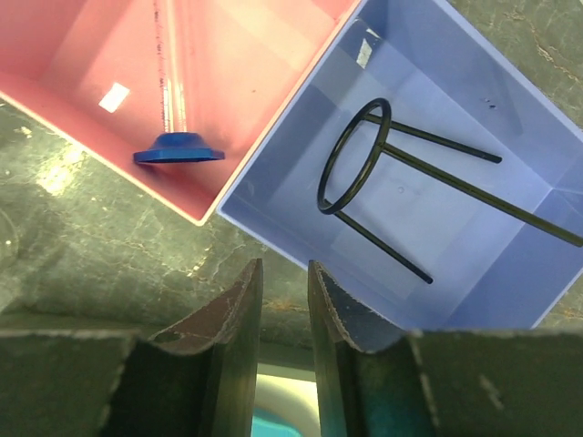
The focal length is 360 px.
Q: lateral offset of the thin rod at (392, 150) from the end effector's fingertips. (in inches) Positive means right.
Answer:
2.3
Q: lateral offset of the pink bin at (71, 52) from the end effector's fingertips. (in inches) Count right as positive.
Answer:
-5.7
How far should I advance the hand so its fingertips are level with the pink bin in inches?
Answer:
6.3
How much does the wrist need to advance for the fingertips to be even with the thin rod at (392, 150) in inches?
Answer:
3.0
